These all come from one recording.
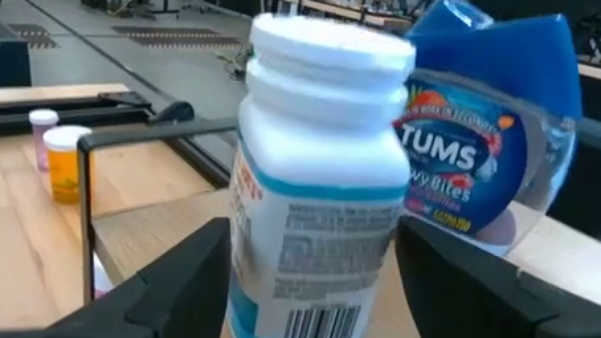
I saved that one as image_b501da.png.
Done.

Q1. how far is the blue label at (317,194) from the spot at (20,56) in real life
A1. 2.34 meters

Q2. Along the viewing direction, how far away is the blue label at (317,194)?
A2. 0.09 meters

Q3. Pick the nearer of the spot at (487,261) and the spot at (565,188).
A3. The spot at (487,261)

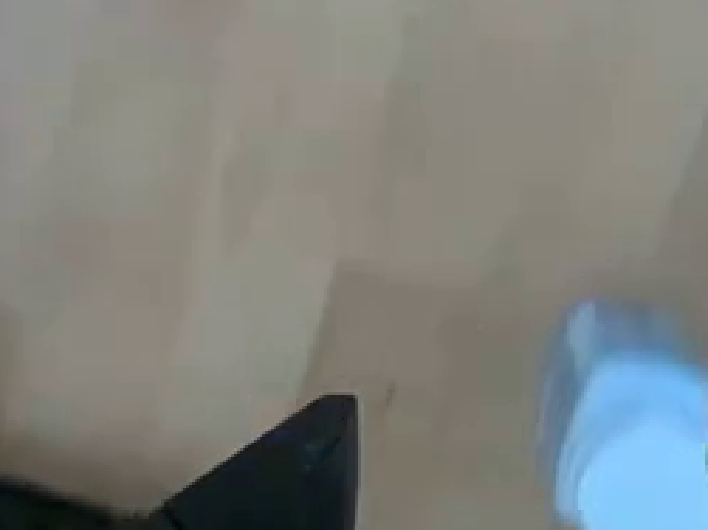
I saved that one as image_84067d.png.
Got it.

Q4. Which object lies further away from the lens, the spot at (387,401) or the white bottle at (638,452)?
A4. The spot at (387,401)

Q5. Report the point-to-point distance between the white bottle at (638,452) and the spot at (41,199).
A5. 0.21 meters

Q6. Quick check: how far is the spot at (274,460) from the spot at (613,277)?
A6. 0.24 meters

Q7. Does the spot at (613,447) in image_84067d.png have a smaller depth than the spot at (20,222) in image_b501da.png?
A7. Yes

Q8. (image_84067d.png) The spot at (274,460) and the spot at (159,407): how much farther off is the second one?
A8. 0.25 meters

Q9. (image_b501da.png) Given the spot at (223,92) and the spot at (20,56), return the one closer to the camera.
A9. The spot at (20,56)

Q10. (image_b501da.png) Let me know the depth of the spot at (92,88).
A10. 0.71 meters

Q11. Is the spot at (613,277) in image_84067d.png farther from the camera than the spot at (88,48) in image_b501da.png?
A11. No

